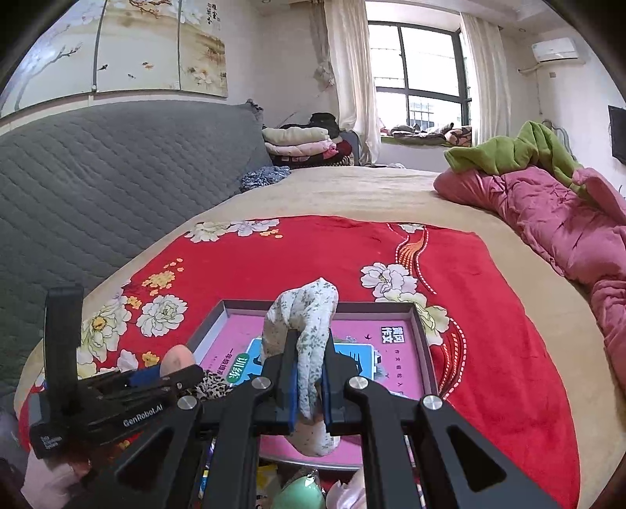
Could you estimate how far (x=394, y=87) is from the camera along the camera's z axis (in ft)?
7.963

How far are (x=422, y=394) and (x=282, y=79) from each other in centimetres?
299.9

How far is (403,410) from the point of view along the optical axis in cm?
6.5

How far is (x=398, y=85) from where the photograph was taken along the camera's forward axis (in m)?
2.396

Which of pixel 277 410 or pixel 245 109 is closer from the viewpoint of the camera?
pixel 277 410

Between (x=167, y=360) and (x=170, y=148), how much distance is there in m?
0.923

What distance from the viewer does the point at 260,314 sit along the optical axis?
0.370 m

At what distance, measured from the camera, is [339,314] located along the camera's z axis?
1.137 feet

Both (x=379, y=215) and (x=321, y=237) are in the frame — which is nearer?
(x=321, y=237)

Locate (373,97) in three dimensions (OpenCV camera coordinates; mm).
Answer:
(651, -1843, 1955)

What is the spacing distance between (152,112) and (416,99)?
3.337 m

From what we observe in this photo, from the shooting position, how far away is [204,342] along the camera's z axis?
31.8 cm

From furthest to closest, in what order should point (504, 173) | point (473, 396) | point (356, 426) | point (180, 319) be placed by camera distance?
point (504, 173) > point (180, 319) > point (473, 396) > point (356, 426)

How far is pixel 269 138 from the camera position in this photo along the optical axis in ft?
5.326

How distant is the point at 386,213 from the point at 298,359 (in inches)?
27.75

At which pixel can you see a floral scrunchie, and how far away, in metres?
[309, 325], 0.112 metres

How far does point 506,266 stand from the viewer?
0.421 m

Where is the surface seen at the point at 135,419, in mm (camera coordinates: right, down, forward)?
(-107, 89, 97)
